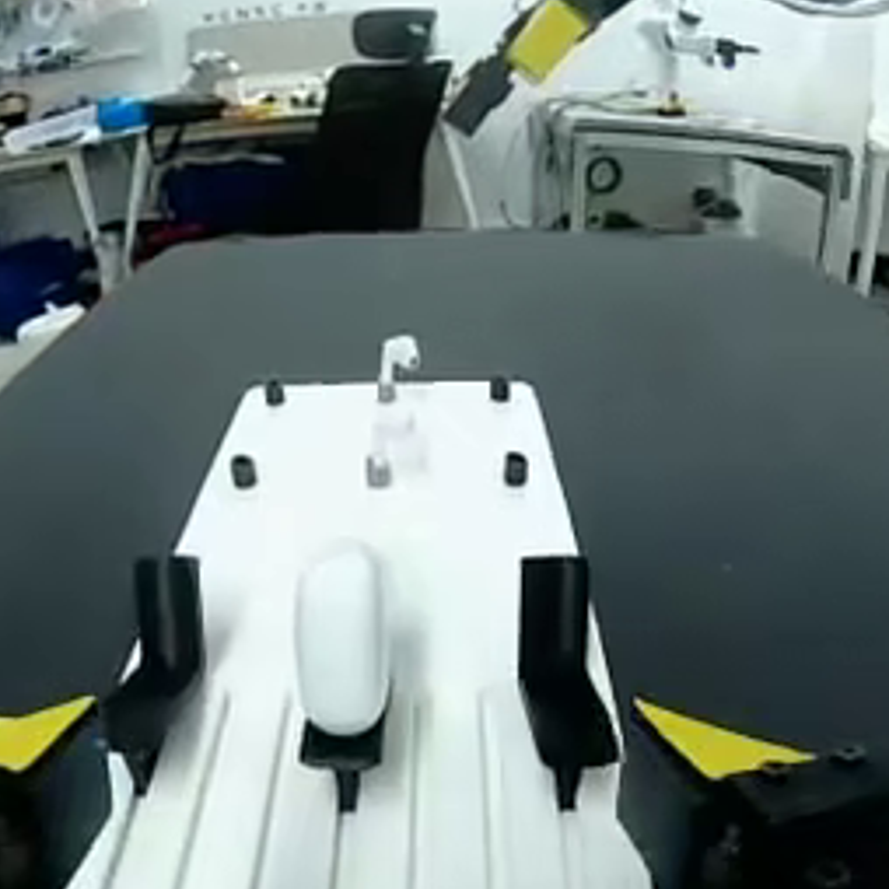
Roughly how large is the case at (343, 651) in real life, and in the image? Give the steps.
Physical span ~ 4.9 cm
Edge pixels: (343, 547), (343, 736)
Span in pixels = 736 - 547 = 189 px
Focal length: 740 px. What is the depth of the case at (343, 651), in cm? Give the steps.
Depth = focal length * physical span / span in pixels = 740 * 4.9 / 189 = 19.2 cm
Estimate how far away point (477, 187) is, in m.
2.92
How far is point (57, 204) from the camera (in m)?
2.95
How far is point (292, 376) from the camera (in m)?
0.45
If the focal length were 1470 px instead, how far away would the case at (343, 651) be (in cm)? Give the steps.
Depth = focal length * physical span / span in pixels = 1470 * 4.9 / 189 = 38.1 cm
